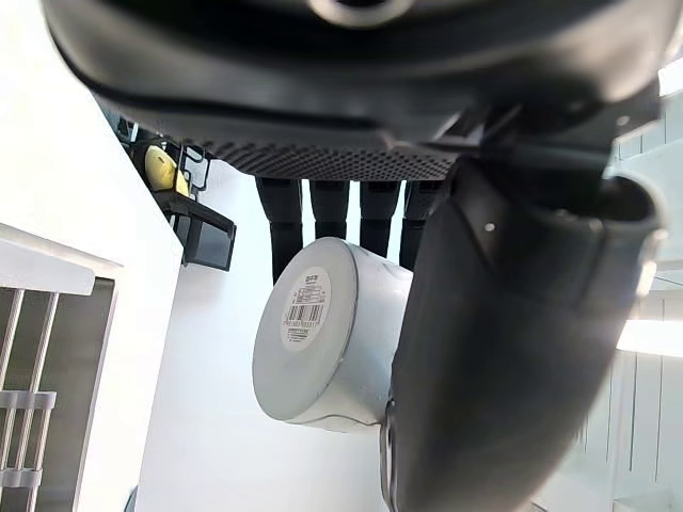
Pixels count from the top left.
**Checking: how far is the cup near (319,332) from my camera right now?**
10.1 centimetres

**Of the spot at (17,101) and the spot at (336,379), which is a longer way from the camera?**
the spot at (17,101)

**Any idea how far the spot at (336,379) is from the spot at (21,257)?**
27.1 centimetres

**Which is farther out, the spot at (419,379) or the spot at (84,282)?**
the spot at (84,282)

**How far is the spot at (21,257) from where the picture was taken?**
22.1 centimetres

